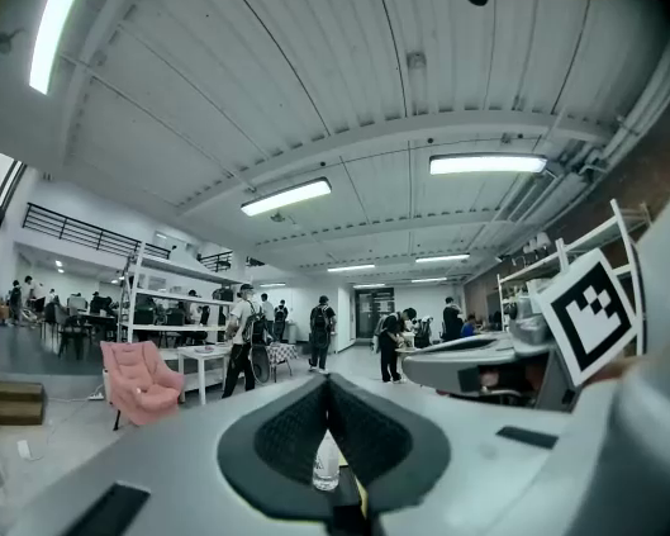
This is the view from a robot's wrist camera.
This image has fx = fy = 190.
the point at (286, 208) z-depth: 290.3 cm
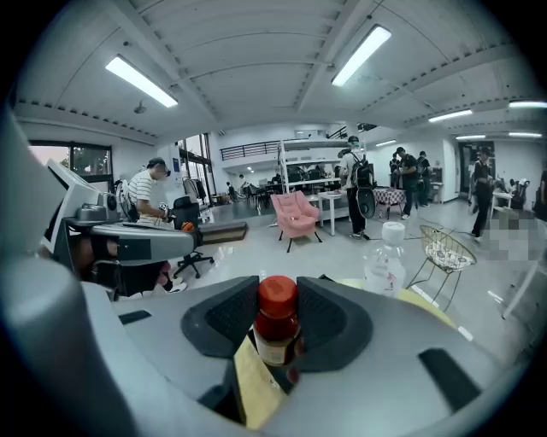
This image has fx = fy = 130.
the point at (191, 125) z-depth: 256.6 cm
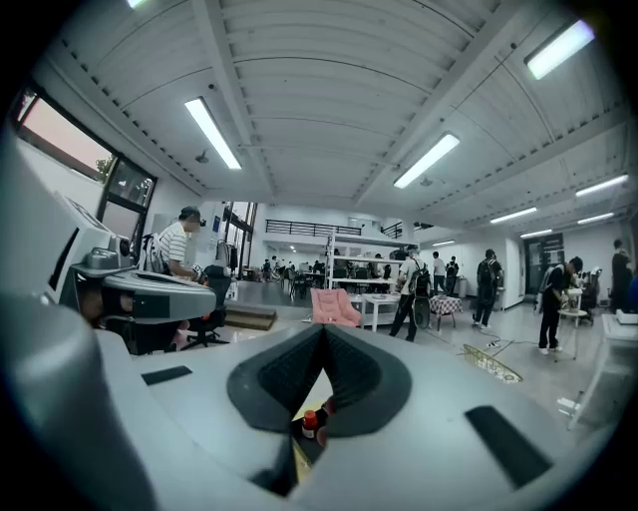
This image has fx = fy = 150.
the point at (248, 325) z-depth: 241.8 cm
